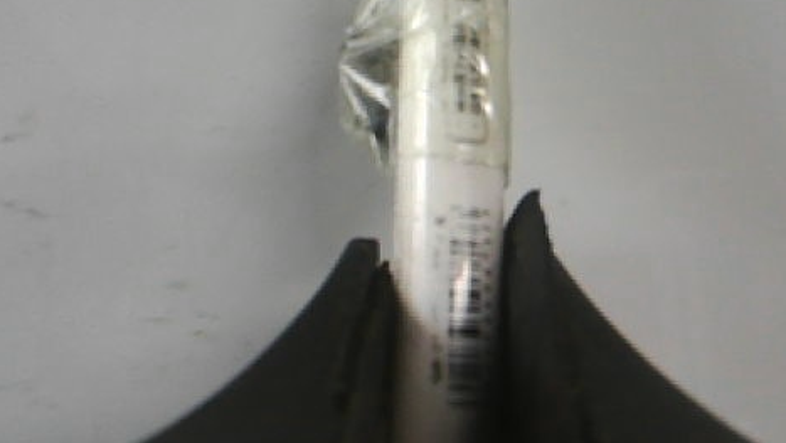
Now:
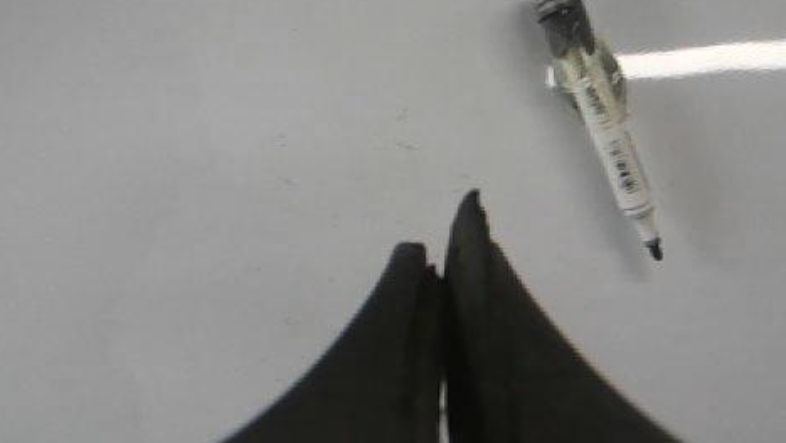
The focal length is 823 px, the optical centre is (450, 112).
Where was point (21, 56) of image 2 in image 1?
out of view
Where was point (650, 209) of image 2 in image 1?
hidden
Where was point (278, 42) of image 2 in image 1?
out of view
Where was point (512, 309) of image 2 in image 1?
on the gripper
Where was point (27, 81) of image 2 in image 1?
out of view
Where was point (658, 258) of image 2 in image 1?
out of view
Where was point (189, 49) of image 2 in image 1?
out of view
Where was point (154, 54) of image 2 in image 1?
out of view
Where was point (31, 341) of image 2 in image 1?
out of view
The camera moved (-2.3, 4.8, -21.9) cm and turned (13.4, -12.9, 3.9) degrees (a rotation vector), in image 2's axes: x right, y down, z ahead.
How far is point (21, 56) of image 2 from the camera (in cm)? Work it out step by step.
Match in image 1: out of view, so can't triangulate
Depth by eye ≈ 39.2 cm
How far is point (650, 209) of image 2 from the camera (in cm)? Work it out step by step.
Match in image 1: hidden, so can't triangulate
Depth by eye ≈ 35.0 cm
